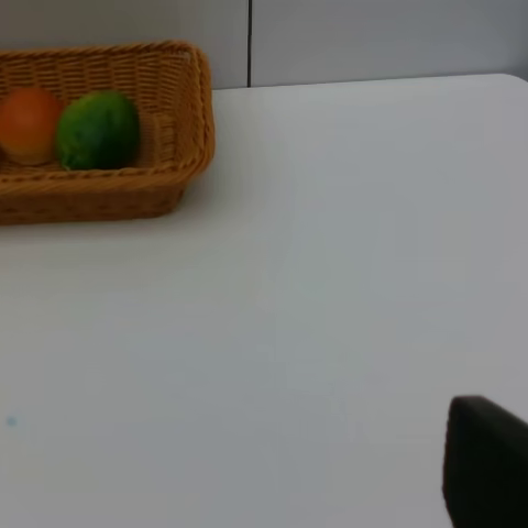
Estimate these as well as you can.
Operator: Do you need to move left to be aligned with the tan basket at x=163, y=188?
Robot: yes
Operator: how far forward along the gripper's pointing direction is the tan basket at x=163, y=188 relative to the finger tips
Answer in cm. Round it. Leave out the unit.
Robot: 39
